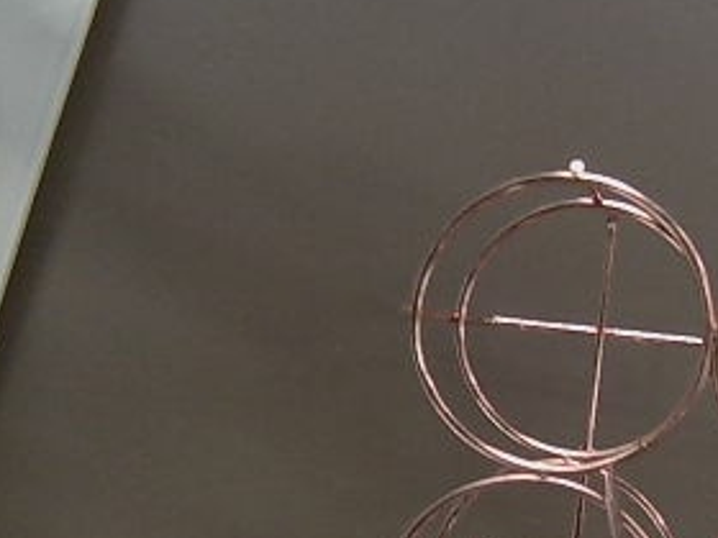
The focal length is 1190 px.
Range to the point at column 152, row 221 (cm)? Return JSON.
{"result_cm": 53.3}
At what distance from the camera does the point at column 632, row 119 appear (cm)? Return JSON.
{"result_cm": 52.2}
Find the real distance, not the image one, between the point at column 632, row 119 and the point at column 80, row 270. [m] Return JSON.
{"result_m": 0.247}
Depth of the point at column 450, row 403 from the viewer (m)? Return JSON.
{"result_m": 0.518}
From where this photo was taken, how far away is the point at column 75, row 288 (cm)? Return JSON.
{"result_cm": 53.4}
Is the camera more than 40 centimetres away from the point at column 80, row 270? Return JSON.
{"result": true}
